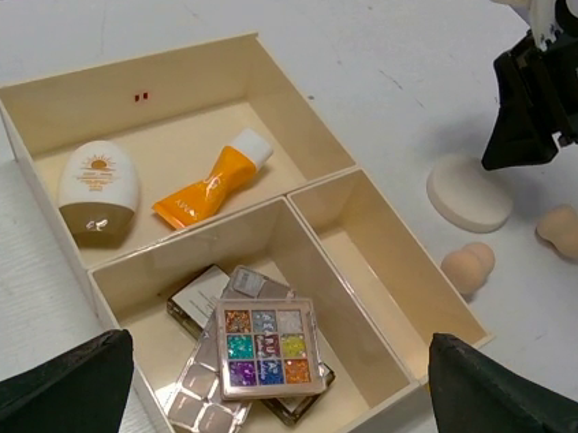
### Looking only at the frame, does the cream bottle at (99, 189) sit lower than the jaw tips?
no

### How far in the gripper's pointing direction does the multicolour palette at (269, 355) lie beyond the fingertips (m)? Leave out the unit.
0.115

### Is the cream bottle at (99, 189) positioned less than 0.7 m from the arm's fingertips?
yes

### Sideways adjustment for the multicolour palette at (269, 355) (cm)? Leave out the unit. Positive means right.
-1.4

